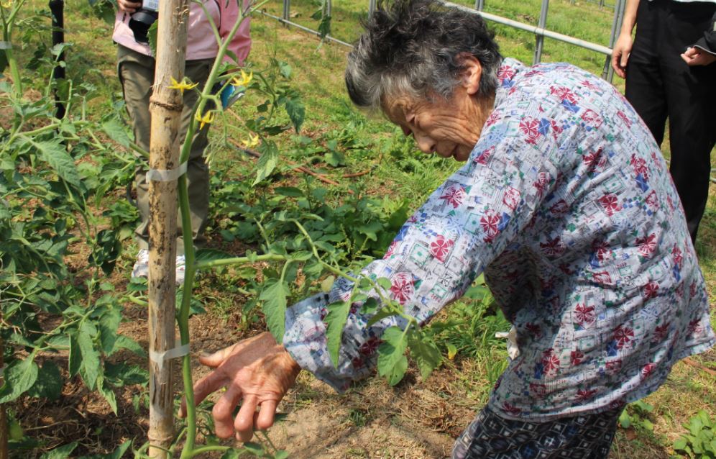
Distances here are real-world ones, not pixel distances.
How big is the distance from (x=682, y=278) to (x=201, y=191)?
2035mm

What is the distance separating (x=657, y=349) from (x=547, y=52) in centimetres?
556

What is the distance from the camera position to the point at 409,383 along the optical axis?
2.63 meters

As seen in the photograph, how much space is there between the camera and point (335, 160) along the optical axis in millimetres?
4180

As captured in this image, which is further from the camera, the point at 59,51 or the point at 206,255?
the point at 59,51

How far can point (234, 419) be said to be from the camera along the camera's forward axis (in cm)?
128

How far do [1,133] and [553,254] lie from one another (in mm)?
1179

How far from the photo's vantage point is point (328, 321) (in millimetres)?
1129

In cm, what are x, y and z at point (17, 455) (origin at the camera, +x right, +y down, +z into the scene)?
(-96, 64, 201)

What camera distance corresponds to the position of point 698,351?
175 centimetres

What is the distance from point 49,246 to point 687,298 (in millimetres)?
1452

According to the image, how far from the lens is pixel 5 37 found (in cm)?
153

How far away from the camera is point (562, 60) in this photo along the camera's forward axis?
6348 millimetres

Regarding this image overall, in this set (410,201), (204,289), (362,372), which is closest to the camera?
(362,372)

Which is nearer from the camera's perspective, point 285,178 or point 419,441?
point 419,441

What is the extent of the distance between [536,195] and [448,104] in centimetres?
38

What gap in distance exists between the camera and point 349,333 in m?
1.22

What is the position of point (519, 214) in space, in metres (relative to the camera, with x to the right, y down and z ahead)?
(0.28, -0.03, 1.22)

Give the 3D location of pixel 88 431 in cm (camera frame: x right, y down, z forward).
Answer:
(-81, 60, 213)

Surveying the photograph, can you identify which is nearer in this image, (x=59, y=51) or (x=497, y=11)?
(x=59, y=51)

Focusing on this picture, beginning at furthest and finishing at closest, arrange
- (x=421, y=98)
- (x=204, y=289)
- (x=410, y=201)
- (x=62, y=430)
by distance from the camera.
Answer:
(x=410, y=201) → (x=204, y=289) → (x=62, y=430) → (x=421, y=98)

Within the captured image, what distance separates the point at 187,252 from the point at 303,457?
127 centimetres

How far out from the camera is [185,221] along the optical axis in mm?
1195
